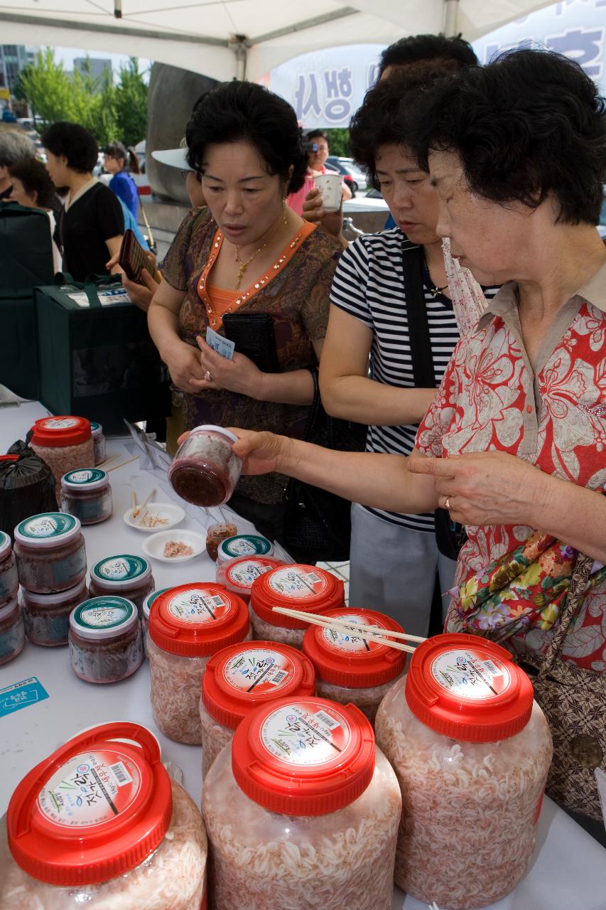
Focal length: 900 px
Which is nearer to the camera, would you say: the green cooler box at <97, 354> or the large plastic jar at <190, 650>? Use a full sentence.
Of the green cooler box at <97, 354> and the large plastic jar at <190, 650>, the lower depth value goes to the large plastic jar.
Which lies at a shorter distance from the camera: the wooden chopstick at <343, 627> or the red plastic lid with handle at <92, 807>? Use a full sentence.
Depth-wise, of the wooden chopstick at <343, 627> and the red plastic lid with handle at <92, 807>, the nearer is the red plastic lid with handle.
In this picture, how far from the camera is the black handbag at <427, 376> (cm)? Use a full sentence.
From the lens, the black handbag at <427, 376> is about 137.0 cm away.
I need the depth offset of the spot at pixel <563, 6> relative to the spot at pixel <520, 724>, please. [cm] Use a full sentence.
The distance from the camera to the spot at pixel <563, 6> minus the distance to the spot at pixel <520, 724> comes out to 151.4 cm.
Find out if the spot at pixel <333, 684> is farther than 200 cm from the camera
nope
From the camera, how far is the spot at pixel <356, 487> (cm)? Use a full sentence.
The distance from the camera to the spot at pixel <356, 487> is 118.2 cm.
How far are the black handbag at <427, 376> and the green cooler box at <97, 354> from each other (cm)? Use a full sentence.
The straight-line distance between the black handbag at <427, 376> and the green cooler box at <97, 354> is 72.9 cm.
